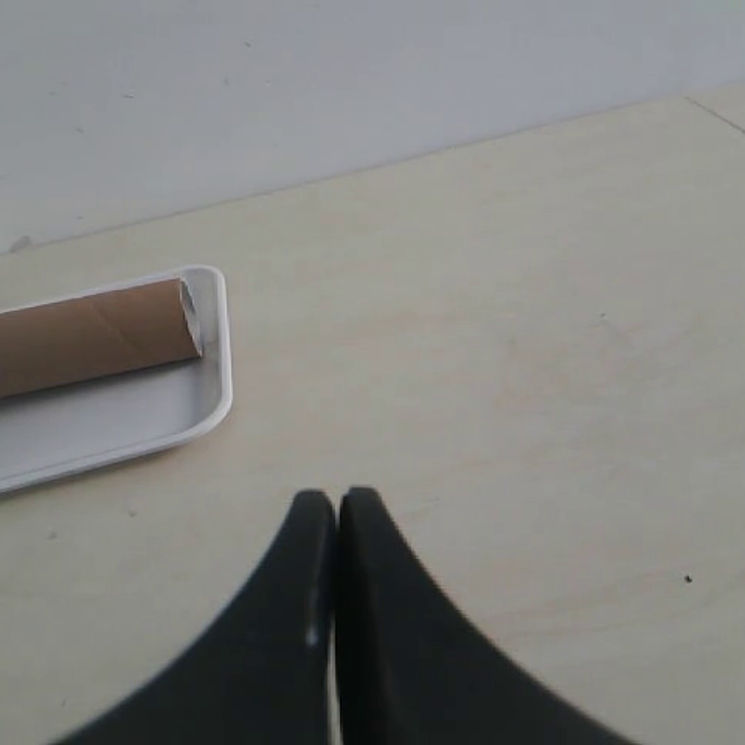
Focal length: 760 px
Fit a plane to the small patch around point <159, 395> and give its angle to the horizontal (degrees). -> 1
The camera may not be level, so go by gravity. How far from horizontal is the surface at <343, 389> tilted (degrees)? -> 0
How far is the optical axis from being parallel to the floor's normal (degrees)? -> 53
